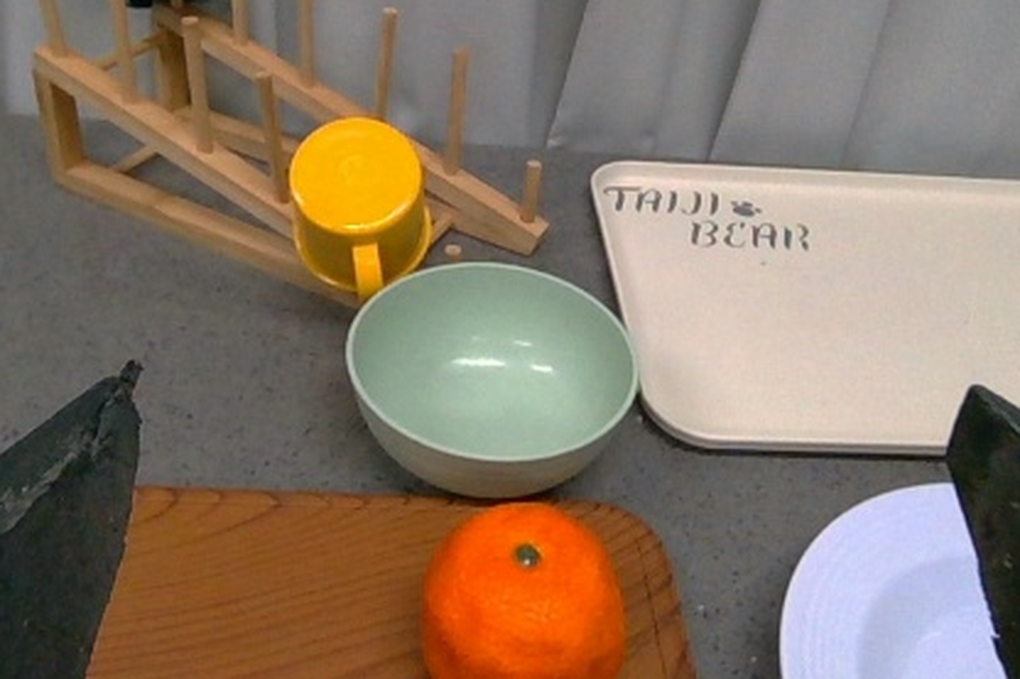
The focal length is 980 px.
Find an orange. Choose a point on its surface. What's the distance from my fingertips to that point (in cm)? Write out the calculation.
Where the fingertips would meet: pixel (544, 415), depth ≈ 10.2 cm
Orange: pixel (521, 618), depth ≈ 32.1 cm
Ahead = object depth − fingertip depth = 32.1 − 10.2 = 21.9 cm
Right of the fingertips ≈ 1.5 cm
Down from the fingertips ≈ 10.7 cm
Total distance = √(ahead² + right² + down²) = √(21.9² + 1.5² + 10.7²) = 24.4 cm
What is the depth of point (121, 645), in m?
0.374
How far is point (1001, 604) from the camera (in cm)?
9.0
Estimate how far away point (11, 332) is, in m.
0.545
